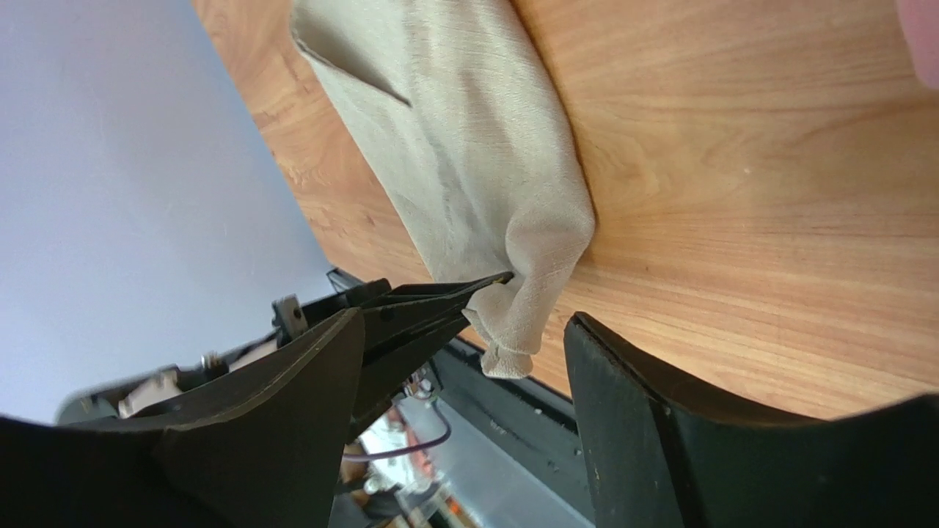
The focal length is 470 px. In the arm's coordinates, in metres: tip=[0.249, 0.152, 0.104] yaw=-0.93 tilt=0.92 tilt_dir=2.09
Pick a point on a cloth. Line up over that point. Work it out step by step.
Cloth: pixel (428, 67)
Where the gripper would land: (646, 203)
Error right in the image ≈ -0.131 m
Error up in the image ≈ 0.017 m
Image right, in the arm's axes = (cos(yaw), sin(yaw)) = (cos(-0.93), sin(-0.93)) = (0.598, -0.802)
Image up, in the arm's axes = (-sin(yaw), cos(yaw)) = (0.802, 0.598)
Move = error right × image right + error up × image up = -0.131 × (0.598, -0.802) + 0.017 × (0.802, 0.598) = (-0.065, 0.115) m
Goal = tip + move = (0.249, 0.152) + (-0.065, 0.115) = (0.184, 0.267) m
Distance to move = √((-0.065)² + 0.115²) = 0.132 m
Lined up before moving (within 0.02 m)? 0.132 ≥ 0.02, so no
